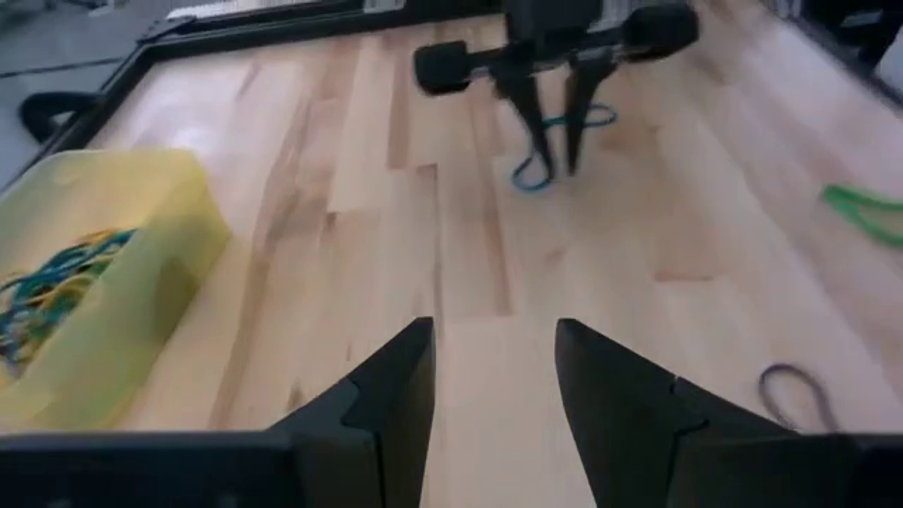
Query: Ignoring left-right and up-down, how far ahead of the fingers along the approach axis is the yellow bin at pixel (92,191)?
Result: The axial distance from the jaws to the yellow bin at pixel (92,191) is 242 mm.
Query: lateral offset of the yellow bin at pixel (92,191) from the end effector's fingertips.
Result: To be in line with the yellow bin at pixel (92,191), the fingertips should slide 286 mm to the left.
